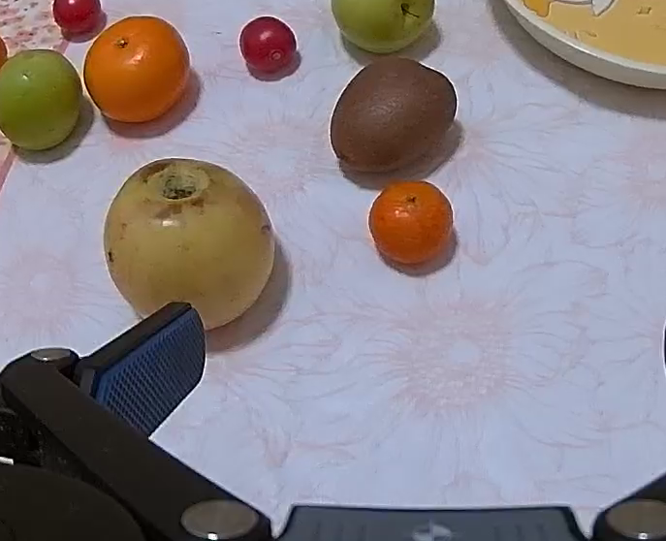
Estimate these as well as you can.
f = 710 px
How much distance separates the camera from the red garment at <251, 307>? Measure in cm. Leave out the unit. no red garment in view
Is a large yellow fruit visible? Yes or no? yes
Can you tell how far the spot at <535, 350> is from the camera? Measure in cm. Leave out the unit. 29.6
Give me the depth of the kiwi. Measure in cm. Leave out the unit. 32.3
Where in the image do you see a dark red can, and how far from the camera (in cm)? not visible
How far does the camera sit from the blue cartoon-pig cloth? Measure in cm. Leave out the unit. can't see any blue cartoon-pig cloth
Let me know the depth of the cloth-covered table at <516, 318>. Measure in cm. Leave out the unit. 30.4
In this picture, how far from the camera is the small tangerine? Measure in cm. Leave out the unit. 30.4
